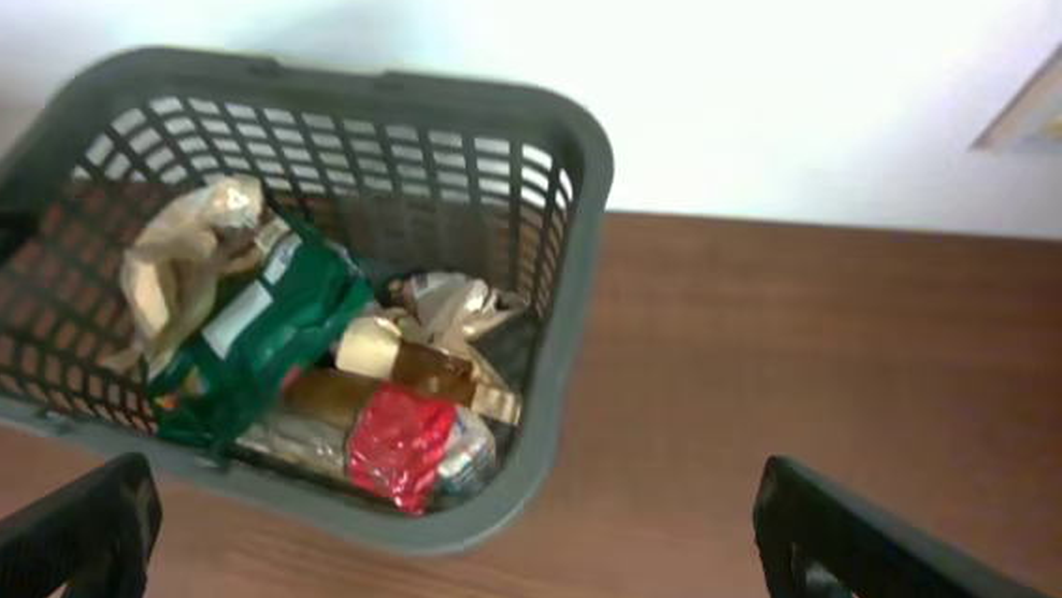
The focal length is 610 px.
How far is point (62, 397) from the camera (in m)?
0.484
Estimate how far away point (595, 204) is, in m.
0.372
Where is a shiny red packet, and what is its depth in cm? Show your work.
Position in the image: (408, 421)
Endpoints: (381, 494), (414, 393)
Size in pixels = sqrt((414 - 381)**2 + (494 - 393)**2) = 106 px
Physical size ~ 8.0 cm
Depth = focal length * physical size / size in pixels = 610 * 8.0 / 106 = 46.0 cm
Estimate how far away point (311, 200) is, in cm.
58.9
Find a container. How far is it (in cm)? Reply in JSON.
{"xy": [445, 172], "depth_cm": 49.8}
